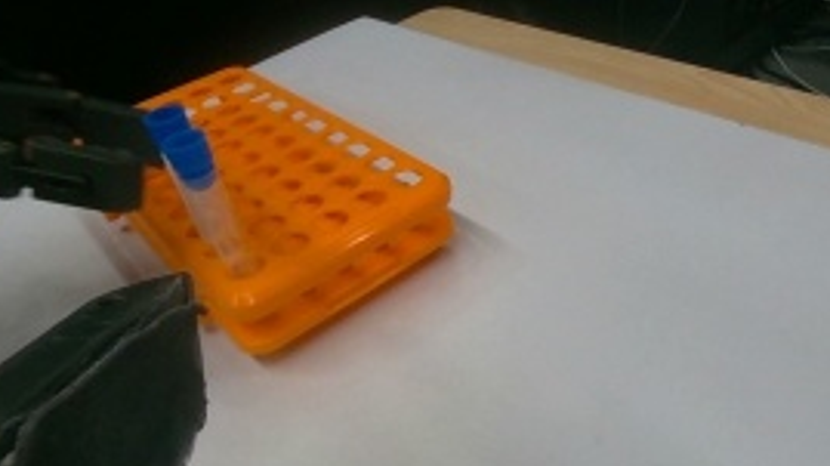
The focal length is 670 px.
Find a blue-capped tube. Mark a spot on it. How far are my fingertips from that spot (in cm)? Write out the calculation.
Where the fingertips would meet: pixel (511, 300), depth ≈ 11.2 cm
Blue-capped tube: pixel (180, 140), depth ≈ 25.2 cm
Forward = object depth - fingertip depth = 25.2 - 11.2 = 14.0 cm
Right of the fingertips ≈ -11.4 cm
Down from the fingertips ≈ -5.2 cm
Straight-line distance = sqrt(forward^2 + right^2 + down^2) = sqrt(14.0^2 + (-11.4)^2 + (-5.2)^2) = 18.8 cm
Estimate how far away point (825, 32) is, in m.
1.869
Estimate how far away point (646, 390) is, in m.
0.275
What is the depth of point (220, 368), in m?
0.318
